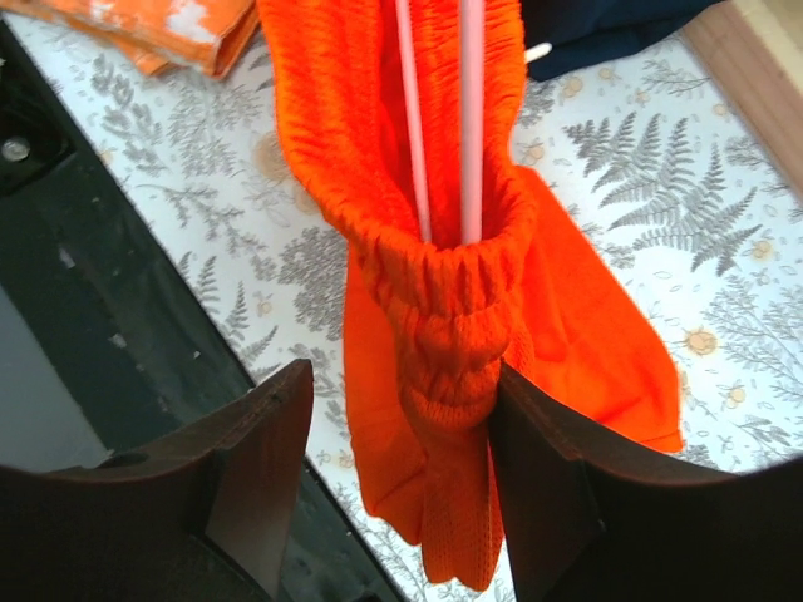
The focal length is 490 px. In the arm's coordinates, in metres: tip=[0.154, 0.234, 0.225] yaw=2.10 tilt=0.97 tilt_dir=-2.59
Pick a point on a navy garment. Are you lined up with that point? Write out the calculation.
Navy garment: at (590, 31)
Going straight down, the gripper lands at: (412, 361)
Error right in the picture ~ 0.126 m
Error up in the picture ~ 0.229 m
Picture right, in the arm's axes = (cos(yaw), sin(yaw)) = (cos(2.10), sin(2.10)) = (-0.505, 0.863)
Picture up, in the arm's axes = (-sin(yaw), cos(yaw)) = (-0.863, -0.505)
Move = error right * picture right + error up * picture up = 0.126 * (-0.505, 0.863) + 0.229 * (-0.863, -0.505) = (-0.261, -0.007) m
Target = tip + move = (0.154, 0.234) + (-0.261, -0.007) = (-0.107, 0.227) m
Distance to move = sqrt((-0.261)**2 + (-0.007)**2) = 0.261 m
Lined up (within 0.02 m)? 0.261 >= 0.02, so no
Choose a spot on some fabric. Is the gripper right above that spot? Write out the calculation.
Fabric: at (442, 310)
Going straight down, the gripper lands at: (412, 361)
Error right in the picture ~ 0.012 m
Error up in the picture ~ 0.014 m
Picture right, in the arm's axes = (cos(yaw), sin(yaw)) = (cos(2.10), sin(2.10)) = (-0.505, 0.863)
Picture up, in the arm's axes = (-sin(yaw), cos(yaw)) = (-0.863, -0.505)
Move = error right * picture right + error up * picture up = 0.012 * (-0.505, 0.863) + 0.014 * (-0.863, -0.505) = (-0.018, 0.003) m
Target = tip + move = (0.154, 0.234) + (-0.018, 0.003) = (0.136, 0.237) m
Distance to move = sqrt((-0.018)**2 + 0.003**2) = 0.018 m
Lined up (within 0.02 m)? 0.018 < 0.02, so yes
